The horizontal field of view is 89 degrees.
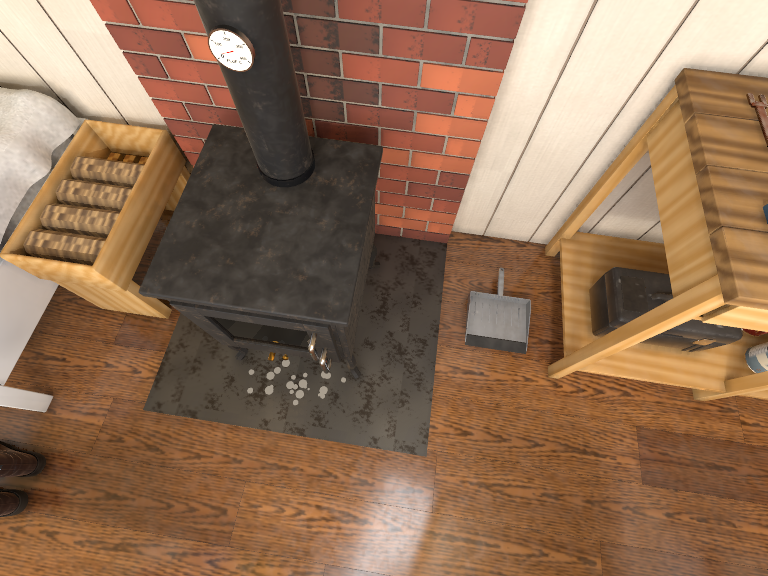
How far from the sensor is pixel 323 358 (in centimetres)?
105.6

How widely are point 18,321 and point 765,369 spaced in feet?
8.205

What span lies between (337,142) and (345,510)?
45.97 inches

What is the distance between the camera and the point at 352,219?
95.8cm

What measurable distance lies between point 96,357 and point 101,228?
56.4 cm

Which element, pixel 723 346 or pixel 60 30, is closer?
pixel 60 30

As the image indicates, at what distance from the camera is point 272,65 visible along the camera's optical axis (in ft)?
2.323

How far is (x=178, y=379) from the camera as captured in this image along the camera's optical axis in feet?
4.786

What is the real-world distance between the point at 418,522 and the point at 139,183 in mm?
1447

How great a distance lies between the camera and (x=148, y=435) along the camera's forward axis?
138.1cm

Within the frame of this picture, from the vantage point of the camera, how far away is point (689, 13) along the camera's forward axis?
2.802 feet

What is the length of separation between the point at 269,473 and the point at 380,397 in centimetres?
46.0

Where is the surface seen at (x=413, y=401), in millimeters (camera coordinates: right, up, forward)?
(110, -423, 1445)

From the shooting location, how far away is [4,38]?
1179mm

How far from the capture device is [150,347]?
151.0cm

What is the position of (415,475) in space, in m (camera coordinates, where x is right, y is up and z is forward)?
(0.109, -0.651, 1.347)

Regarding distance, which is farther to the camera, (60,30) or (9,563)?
(9,563)

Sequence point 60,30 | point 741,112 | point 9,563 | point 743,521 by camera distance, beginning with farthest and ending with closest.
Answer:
point 743,521, point 9,563, point 60,30, point 741,112

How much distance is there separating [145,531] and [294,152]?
1.297 meters

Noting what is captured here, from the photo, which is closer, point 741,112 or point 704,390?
point 741,112

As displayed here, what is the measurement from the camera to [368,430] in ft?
4.593

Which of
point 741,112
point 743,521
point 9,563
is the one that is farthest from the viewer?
point 743,521

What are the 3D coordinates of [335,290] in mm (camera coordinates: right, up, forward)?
(-110, -6, 879)
